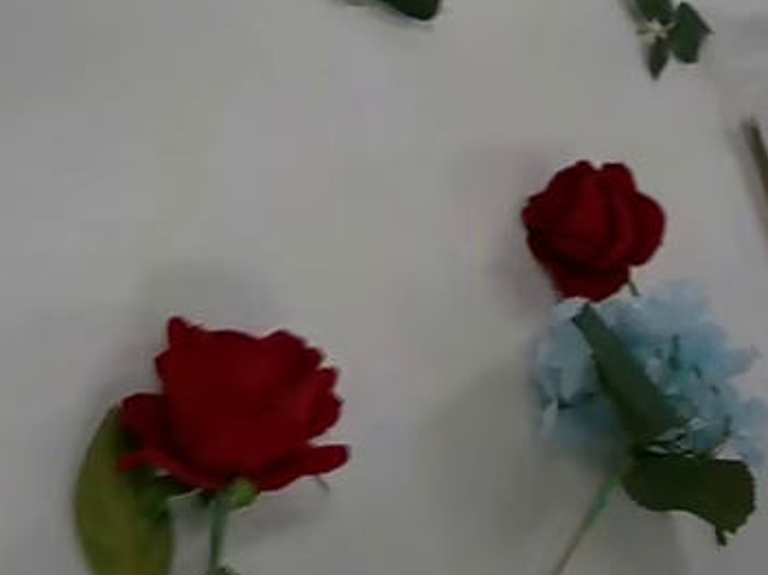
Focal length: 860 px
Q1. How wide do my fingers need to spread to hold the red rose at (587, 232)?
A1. 80 mm.

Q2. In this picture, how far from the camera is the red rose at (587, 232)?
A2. 549 mm.

